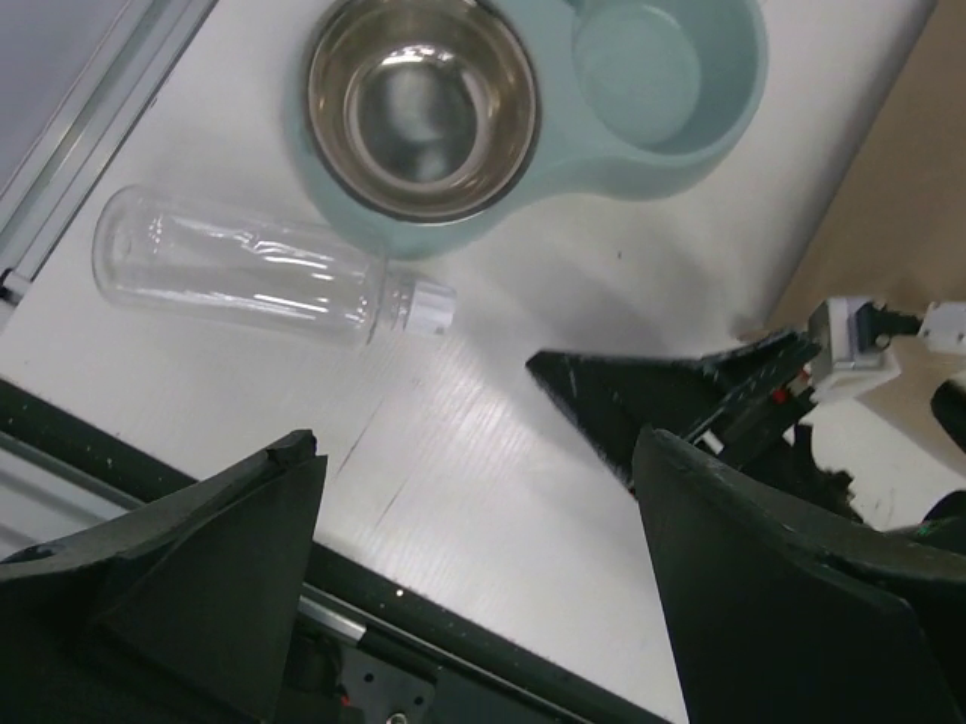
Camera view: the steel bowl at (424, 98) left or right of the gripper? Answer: The steel bowl at (424, 98)? left.
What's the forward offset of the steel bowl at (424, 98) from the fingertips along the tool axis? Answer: 27.2 cm.
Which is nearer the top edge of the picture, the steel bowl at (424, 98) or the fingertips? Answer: The steel bowl at (424, 98) is nearer the top of the picture than the fingertips.
